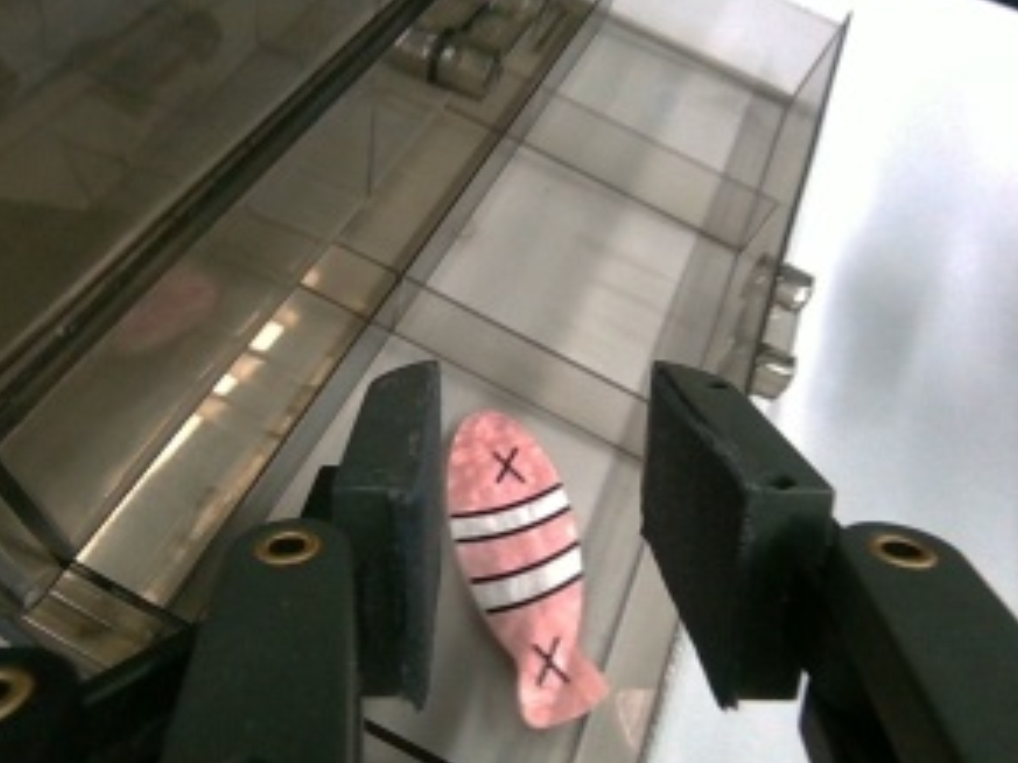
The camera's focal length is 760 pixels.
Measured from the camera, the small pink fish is 0.130 m away.
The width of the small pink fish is 0.020 m.
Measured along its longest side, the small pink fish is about 0.055 m.
